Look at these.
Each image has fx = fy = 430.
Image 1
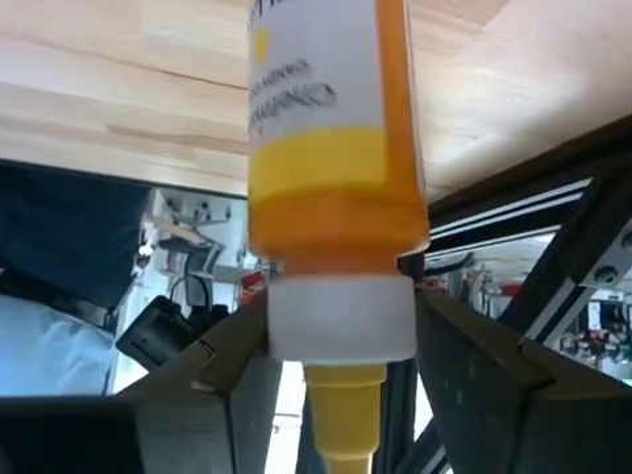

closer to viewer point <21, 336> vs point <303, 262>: point <303, 262>
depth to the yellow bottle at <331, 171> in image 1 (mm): 84
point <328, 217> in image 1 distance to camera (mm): 84
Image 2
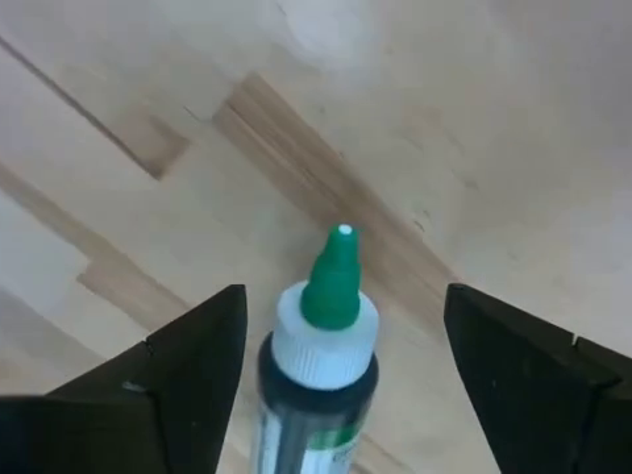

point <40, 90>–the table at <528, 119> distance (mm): 125
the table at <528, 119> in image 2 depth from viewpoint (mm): 97
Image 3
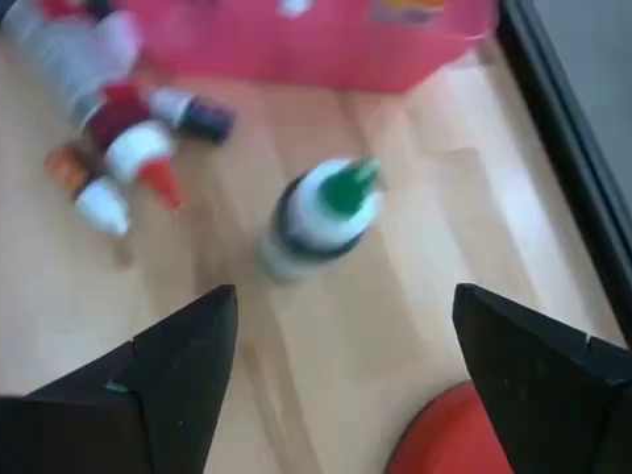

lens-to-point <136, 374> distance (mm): 62
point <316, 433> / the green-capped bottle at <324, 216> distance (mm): 133
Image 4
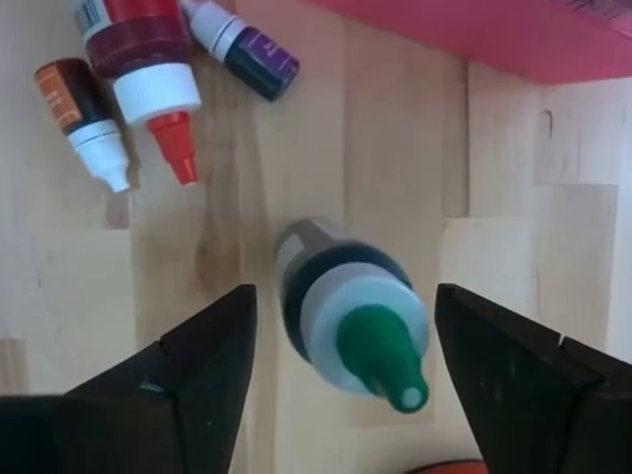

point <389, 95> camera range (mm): 182
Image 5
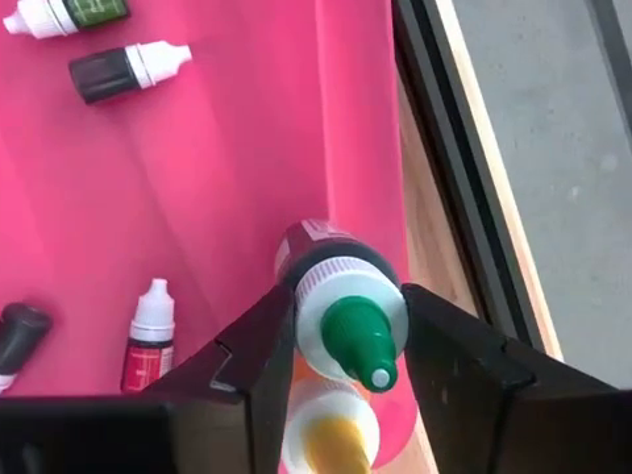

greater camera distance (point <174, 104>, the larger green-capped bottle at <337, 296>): point <174, 104>
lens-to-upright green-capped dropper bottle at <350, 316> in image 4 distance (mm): 91
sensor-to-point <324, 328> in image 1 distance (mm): 82
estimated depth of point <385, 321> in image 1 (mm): 84
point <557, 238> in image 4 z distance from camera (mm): 200
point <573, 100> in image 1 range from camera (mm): 164
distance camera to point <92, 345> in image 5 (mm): 192
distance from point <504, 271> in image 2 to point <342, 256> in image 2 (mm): 49
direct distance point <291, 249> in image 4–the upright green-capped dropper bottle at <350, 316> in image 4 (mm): 66
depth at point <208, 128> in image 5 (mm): 204
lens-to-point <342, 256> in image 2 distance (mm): 104
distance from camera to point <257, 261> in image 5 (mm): 208
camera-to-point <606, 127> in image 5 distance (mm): 1091
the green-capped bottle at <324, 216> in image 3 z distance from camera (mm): 142
